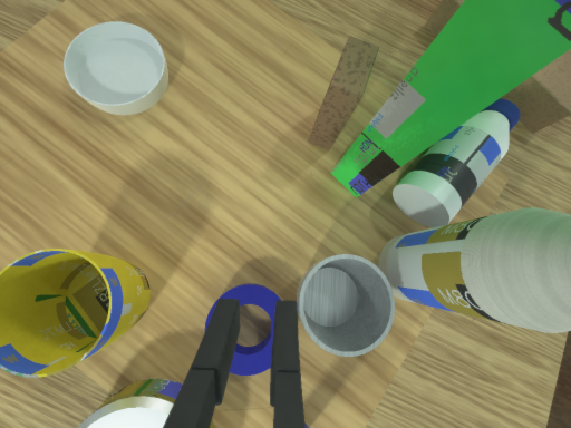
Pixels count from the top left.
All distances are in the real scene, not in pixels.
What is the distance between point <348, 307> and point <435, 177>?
4.4 inches

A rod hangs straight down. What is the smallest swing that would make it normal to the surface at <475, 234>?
90 degrees

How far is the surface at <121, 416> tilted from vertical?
89 degrees

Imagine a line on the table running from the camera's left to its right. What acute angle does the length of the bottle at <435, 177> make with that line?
46 degrees

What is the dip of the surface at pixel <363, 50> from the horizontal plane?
0 degrees

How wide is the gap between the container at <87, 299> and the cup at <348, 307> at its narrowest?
3.9 inches

